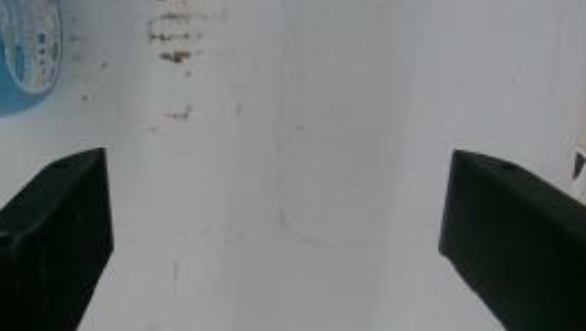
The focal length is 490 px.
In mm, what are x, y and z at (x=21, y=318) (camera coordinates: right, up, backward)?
(-38, -22, -65)

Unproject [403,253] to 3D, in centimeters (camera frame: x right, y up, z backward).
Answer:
(7.1, -5.8, -33.2)

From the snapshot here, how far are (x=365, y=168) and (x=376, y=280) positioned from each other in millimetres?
77

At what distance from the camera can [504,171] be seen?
9.7cm

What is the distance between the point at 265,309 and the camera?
316mm

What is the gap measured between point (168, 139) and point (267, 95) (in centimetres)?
6.3

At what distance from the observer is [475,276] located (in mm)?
101

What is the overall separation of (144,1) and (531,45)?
0.783 feet

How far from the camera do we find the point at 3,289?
6.3cm

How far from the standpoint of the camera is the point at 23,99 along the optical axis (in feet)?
0.647

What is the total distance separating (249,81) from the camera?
0.281 metres

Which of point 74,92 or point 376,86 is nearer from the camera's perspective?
point 74,92

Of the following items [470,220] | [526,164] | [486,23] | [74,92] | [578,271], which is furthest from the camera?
[526,164]

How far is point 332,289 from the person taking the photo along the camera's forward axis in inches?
12.79

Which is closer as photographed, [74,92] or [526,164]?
[74,92]

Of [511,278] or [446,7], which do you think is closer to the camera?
[511,278]

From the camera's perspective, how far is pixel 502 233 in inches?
3.66

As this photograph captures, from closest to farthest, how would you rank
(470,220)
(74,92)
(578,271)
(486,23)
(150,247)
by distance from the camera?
(578,271), (470,220), (74,92), (150,247), (486,23)

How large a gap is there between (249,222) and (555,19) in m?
0.229

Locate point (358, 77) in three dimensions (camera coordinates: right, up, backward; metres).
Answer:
(0.038, 0.053, -0.298)

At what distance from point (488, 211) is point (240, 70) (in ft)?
0.670

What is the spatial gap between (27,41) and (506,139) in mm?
287

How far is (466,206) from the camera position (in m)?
0.104
